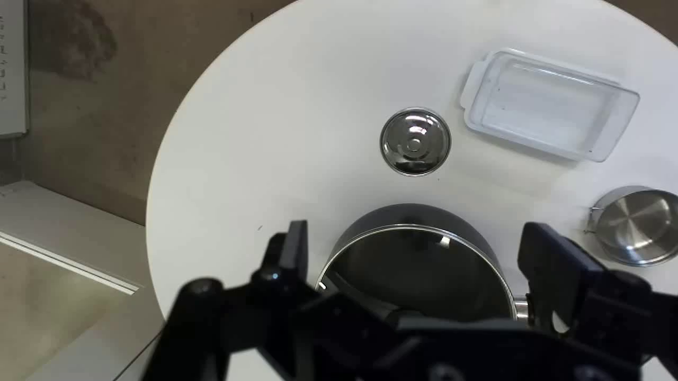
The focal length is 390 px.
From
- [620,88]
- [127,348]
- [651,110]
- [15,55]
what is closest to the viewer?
[620,88]

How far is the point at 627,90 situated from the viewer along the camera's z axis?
1.330ft

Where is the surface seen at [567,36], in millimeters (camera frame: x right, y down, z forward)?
(265, -182, 453)

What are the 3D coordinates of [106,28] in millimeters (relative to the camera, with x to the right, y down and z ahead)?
(-886, -623, 1477)

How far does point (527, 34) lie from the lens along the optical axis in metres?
0.462

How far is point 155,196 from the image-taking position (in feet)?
2.200

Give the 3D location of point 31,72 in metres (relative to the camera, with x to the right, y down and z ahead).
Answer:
(-1.277, -0.495, 1.610)

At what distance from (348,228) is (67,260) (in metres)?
1.234

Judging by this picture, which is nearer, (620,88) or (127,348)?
(620,88)

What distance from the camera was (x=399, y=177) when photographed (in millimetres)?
554

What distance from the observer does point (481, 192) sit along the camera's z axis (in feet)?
1.749

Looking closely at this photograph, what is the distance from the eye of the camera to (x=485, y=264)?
1.684 feet

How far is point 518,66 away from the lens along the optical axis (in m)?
0.465

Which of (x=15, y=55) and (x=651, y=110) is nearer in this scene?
(x=651, y=110)

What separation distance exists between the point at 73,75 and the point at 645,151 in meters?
1.865

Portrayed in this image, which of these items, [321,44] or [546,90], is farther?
[321,44]

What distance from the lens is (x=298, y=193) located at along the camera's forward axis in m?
0.601

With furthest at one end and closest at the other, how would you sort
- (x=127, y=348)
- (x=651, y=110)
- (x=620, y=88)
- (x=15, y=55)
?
(x=15, y=55) → (x=127, y=348) → (x=651, y=110) → (x=620, y=88)

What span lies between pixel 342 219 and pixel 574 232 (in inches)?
12.56

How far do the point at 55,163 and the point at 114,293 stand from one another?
2.565 feet

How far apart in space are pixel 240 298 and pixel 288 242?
3.2 centimetres

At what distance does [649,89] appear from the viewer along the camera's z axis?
451 millimetres

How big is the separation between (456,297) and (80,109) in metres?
1.691
